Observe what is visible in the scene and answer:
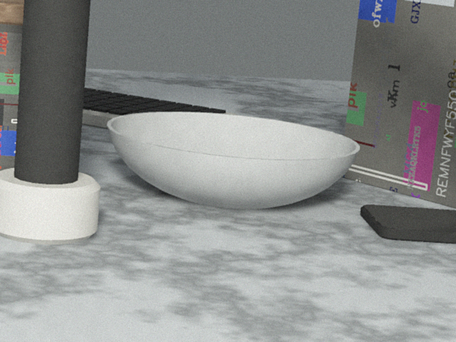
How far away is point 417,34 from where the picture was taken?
957 millimetres

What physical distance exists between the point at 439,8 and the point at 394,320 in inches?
14.39

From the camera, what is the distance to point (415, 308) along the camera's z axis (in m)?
0.674

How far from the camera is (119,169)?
3.190ft

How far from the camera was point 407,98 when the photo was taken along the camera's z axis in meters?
0.969

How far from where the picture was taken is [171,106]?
47.83 inches

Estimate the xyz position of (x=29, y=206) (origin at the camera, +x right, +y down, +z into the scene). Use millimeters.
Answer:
(-119, 22, 724)

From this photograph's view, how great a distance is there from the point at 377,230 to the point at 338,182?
6.90 inches

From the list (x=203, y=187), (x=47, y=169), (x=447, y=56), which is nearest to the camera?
(x=47, y=169)

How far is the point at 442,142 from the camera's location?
3.111ft

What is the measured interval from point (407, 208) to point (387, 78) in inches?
5.39

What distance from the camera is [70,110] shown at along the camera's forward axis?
0.733 meters

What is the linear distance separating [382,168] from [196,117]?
6.25 inches

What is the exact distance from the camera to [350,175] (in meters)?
1.016

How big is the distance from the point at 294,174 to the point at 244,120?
17.4 cm

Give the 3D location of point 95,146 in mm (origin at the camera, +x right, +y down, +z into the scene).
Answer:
(-116, -22, 1058)

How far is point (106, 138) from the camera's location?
1101 millimetres

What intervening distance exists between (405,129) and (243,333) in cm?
40.8

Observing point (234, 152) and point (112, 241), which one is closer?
point (112, 241)

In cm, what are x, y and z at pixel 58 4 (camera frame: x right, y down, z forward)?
(-10.0, -9.8, 71.4)

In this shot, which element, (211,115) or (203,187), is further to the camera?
(211,115)

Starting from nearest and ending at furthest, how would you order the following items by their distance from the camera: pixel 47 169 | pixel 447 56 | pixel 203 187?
1. pixel 47 169
2. pixel 203 187
3. pixel 447 56
